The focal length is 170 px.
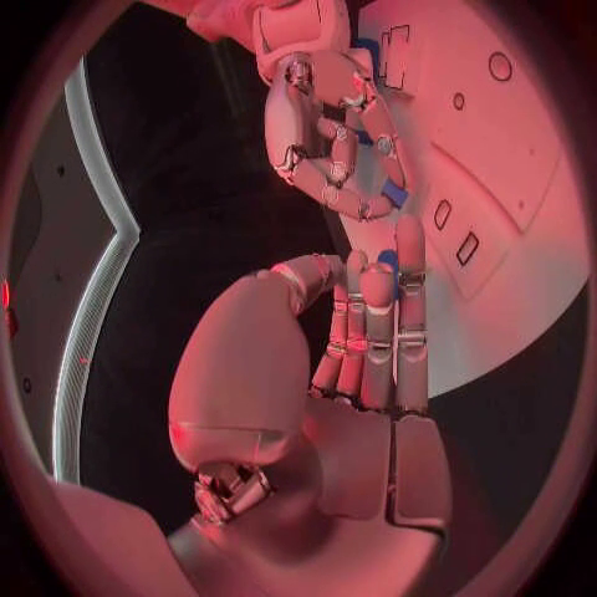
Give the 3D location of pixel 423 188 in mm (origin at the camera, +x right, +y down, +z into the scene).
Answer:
(128, -93, 133)

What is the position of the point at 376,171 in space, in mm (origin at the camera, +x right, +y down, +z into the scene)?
(113, -155, 211)

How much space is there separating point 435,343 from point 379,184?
189 millimetres

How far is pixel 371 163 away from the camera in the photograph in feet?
0.712

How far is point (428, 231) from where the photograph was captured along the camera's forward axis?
0.140 meters

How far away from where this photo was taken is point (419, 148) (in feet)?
0.408

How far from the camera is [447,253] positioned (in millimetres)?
117

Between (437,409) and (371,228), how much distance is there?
9.61 inches

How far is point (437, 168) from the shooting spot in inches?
4.33

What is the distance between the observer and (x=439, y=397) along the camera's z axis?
13.5 centimetres

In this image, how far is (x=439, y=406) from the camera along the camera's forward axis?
0.442 ft

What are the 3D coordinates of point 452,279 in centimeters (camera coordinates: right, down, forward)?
(13.8, -1.4, 11.6)

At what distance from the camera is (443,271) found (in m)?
0.126

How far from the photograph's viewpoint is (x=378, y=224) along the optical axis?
243 millimetres
